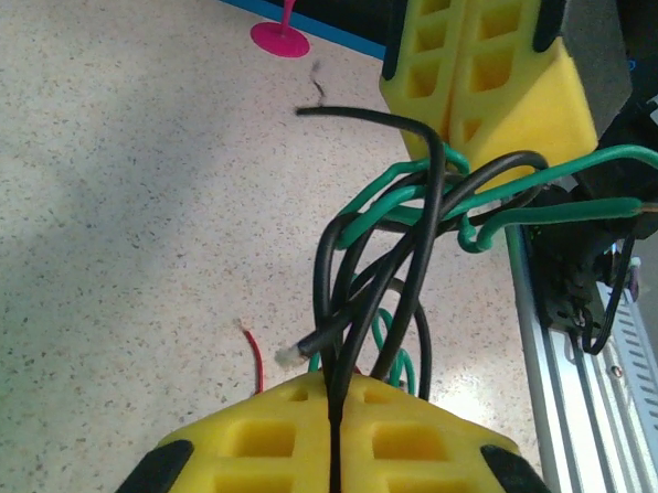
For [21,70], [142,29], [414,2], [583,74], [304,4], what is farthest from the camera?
[304,4]

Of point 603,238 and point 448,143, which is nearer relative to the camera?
point 448,143

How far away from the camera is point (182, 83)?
1.418 feet

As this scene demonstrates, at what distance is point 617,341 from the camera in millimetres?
396

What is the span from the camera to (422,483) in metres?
0.059

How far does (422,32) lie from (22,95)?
0.385m

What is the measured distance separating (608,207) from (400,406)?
2.43 inches

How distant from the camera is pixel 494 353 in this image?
34.9cm

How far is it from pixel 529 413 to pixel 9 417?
34.0cm

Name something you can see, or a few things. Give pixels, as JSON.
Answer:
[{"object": "black cable", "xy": [432, 215]}]

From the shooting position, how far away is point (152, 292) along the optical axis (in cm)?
29.5

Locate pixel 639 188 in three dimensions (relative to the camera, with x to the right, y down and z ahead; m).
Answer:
(0.240, -0.045, 0.328)

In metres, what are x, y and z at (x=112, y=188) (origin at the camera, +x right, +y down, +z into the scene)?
(-0.170, -0.046, 0.334)

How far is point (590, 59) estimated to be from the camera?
0.099m

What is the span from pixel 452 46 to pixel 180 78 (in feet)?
1.295

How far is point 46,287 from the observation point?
0.276 meters

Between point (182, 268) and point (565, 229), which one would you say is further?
point (565, 229)

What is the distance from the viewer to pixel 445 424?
70mm
